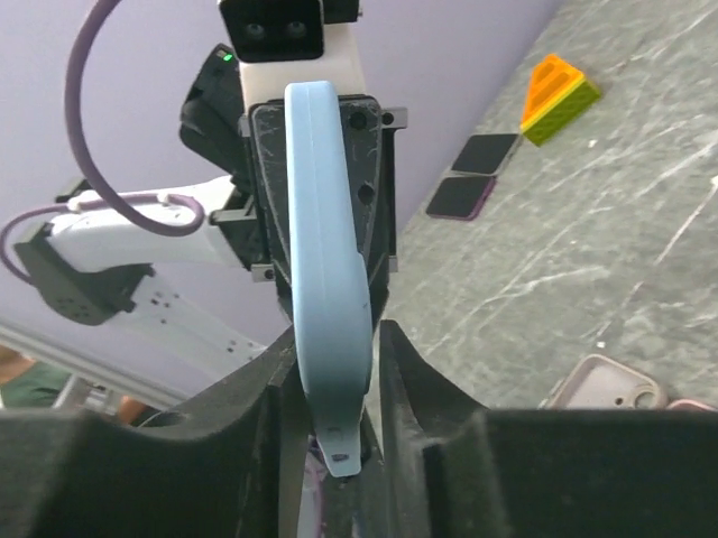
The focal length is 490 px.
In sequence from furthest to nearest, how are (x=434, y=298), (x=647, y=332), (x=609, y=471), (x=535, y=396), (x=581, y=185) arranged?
(x=434, y=298) → (x=581, y=185) → (x=535, y=396) → (x=647, y=332) → (x=609, y=471)

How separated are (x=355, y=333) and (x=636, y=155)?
48.4cm

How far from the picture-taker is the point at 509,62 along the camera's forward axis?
0.859 meters

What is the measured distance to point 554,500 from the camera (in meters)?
0.030

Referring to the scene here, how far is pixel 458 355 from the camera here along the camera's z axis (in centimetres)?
54.7

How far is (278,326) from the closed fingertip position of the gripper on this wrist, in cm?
81.0

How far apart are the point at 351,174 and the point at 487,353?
349mm

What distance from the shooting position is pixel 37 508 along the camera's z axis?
0.106 feet

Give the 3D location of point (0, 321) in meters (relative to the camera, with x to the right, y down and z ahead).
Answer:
(-0.608, 0.089, 0.826)

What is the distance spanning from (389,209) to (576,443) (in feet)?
0.715

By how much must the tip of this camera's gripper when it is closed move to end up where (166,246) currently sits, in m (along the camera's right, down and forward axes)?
(-0.156, -0.037, 0.257)

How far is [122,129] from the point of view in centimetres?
77.2

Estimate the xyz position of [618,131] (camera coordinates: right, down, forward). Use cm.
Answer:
(27.8, -14.7, 51.3)

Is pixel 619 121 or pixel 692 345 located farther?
pixel 619 121

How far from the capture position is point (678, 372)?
13.01 inches

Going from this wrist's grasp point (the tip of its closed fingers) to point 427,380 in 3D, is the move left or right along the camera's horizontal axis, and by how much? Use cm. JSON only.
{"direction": "right", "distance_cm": 1.7}

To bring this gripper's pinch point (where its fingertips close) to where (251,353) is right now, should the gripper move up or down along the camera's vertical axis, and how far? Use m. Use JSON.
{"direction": "down", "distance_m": 0.085}

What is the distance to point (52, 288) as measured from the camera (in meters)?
0.459

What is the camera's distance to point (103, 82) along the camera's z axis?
74.7 centimetres

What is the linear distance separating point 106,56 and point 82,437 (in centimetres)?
85.6

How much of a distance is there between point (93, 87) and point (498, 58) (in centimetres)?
67.0

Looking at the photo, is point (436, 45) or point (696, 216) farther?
point (436, 45)

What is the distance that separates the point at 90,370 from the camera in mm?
863

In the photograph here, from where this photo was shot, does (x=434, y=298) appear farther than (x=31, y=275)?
Yes

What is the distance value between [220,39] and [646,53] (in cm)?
59.7

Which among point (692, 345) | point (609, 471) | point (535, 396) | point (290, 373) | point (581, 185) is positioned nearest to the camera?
point (609, 471)

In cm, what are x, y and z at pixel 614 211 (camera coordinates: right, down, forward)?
(24.4, -5.5, 45.8)
